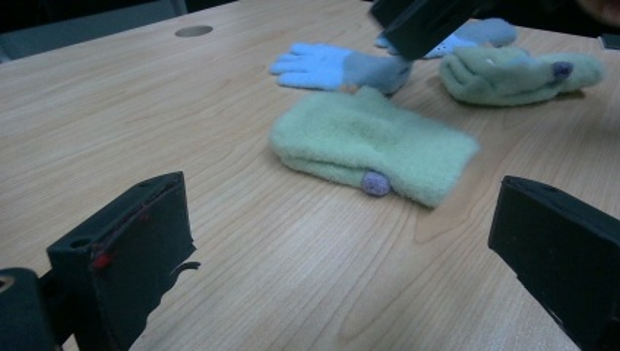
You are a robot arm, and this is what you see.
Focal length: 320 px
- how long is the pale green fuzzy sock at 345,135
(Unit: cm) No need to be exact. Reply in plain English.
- The longest side of the pale green fuzzy sock at 345,135 is approximately 11 cm.
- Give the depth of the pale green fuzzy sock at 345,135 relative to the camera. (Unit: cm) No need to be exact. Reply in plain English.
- The scene depth at the pale green fuzzy sock at 345,135 is 19 cm.
